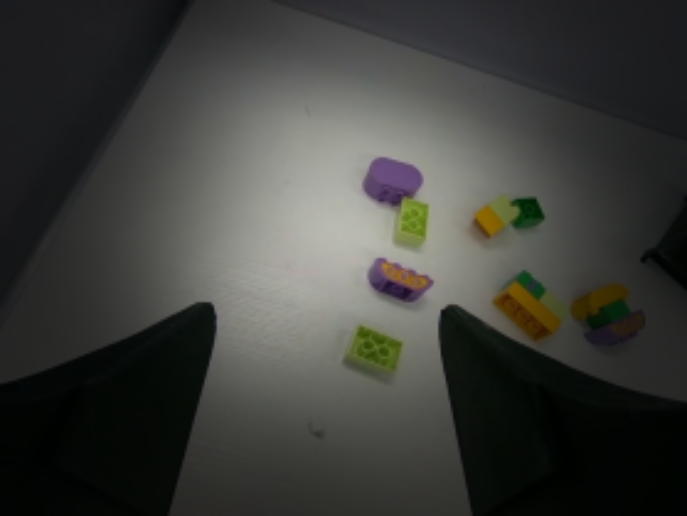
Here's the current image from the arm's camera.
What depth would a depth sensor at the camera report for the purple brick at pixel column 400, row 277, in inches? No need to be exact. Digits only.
16

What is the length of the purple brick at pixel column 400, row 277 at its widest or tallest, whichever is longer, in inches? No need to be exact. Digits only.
2

